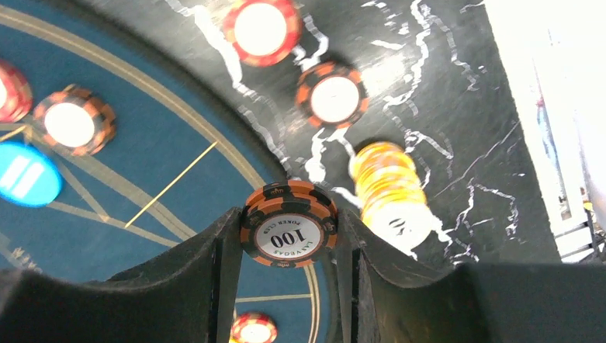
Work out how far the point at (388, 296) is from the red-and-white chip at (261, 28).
171 mm
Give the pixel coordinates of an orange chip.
(334, 97)
